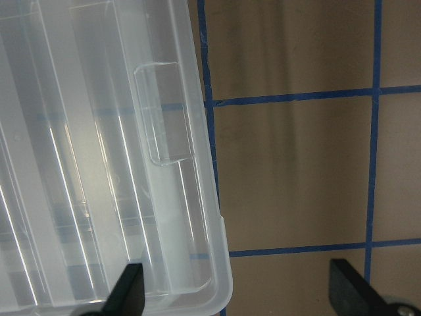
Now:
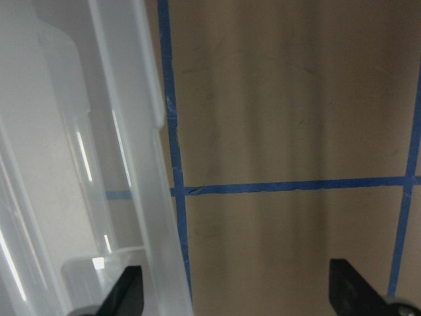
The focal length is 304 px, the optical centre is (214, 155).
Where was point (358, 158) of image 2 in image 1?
[336, 75]
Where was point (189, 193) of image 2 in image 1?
[216, 104]
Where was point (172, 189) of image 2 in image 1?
[204, 102]
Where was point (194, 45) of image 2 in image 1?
out of view
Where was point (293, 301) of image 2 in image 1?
[295, 194]
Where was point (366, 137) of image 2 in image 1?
[341, 59]
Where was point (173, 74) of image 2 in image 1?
[205, 16]
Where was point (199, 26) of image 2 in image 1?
out of view
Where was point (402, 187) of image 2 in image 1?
[371, 96]
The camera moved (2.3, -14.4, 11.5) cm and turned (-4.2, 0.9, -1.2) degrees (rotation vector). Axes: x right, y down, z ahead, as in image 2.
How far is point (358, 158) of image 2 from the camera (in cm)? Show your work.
Same point in image 1: (336, 75)
Lens distortion: small
Without the rotation = (336, 75) rotated by (4.2, -0.9, 1.2) degrees = (335, 54)
Disparity in y = 54 - 158 = -104 px
Pixels from centre = 54 - 155 = -101 px
Depth = (focal length * move down - pixels from centre * move ahead) / disparity = (304 * (-14.4) - (-101) * 11.5) / (-104) = (-4377.6 - (-1161.5)) / (-104) = -3216.1 / (-104) = 30.9 cm
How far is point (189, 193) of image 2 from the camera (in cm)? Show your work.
Same point in image 1: (216, 104)
Lens distortion: small
Without the rotation = (216, 104) rotated by (4.2, -0.9, 1.2) degrees = (213, 81)
Disparity in y = 81 - 193 = -112 px
Pixels from centre = 81 - 155 = -74 px
Depth = (focal length * move down - pixels from centre * move ahead) / disparity = (304 * (-14.4) - (-74) * 11.5) / (-112) = (-4377.6 - (-851)) / (-112) = -3526.6 / (-112) = 31.5 cm
